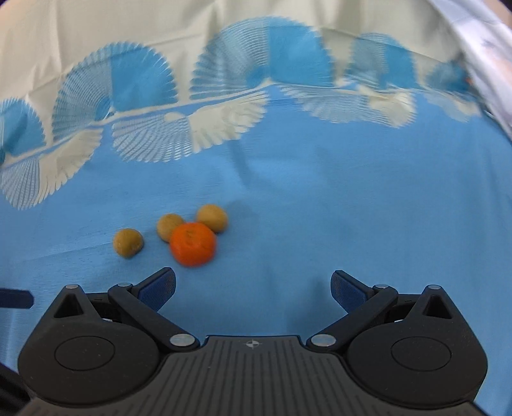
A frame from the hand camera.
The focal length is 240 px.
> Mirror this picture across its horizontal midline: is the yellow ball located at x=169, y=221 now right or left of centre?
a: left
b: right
a: left
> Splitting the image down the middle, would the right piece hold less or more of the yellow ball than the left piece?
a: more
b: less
b: less
